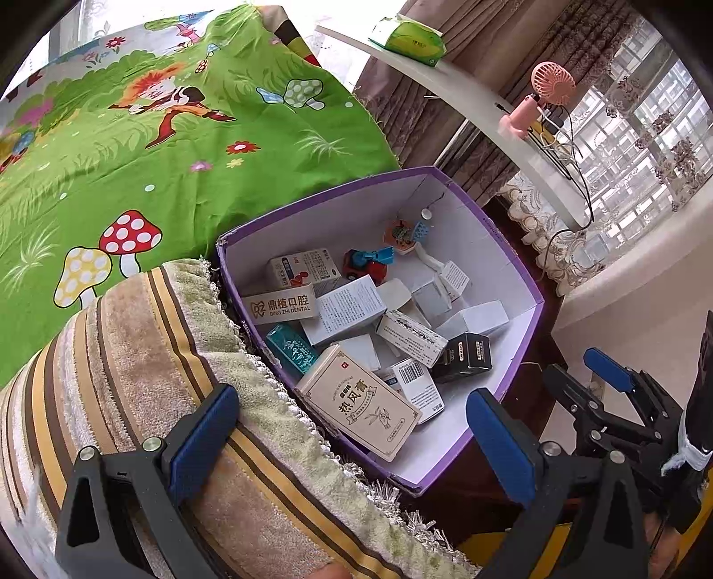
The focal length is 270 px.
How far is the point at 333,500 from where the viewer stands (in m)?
0.09

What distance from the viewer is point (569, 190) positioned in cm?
36.1

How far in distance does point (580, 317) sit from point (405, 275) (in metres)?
1.22

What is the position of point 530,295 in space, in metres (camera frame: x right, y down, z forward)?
(0.241, -0.018, 0.314)

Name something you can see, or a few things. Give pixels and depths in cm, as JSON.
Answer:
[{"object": "striped cushion", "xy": [134, 356], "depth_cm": 8.6}]

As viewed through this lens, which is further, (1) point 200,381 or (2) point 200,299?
(2) point 200,299

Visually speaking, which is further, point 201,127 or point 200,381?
point 201,127

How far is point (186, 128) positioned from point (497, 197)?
1.64 metres

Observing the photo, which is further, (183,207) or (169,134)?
(169,134)

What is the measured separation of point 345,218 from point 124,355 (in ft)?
0.91

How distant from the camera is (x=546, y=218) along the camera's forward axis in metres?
1.19

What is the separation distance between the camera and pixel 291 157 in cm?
25.5

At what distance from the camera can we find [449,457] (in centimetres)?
17.5

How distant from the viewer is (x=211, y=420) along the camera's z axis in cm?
7.9

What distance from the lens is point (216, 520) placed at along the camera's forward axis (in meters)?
0.06

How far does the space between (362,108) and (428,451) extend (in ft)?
1.34

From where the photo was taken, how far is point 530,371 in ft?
3.44

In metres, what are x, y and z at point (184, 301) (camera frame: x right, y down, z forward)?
(-0.088, -0.003, 0.126)
